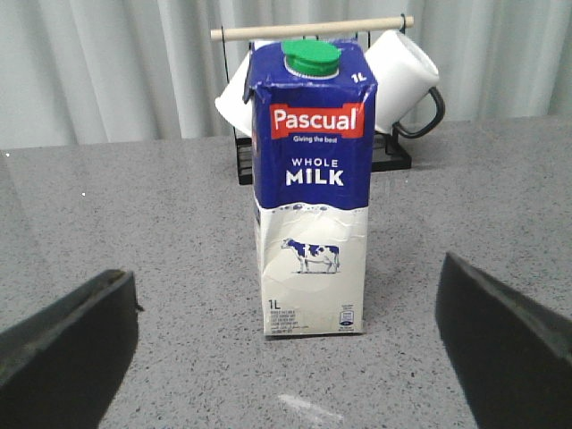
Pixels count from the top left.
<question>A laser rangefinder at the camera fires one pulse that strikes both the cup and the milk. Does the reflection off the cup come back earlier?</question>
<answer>no</answer>
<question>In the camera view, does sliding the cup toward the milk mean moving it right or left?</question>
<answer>left</answer>
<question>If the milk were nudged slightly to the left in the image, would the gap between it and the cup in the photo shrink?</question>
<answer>no</answer>
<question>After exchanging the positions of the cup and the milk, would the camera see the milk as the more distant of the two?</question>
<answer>yes</answer>
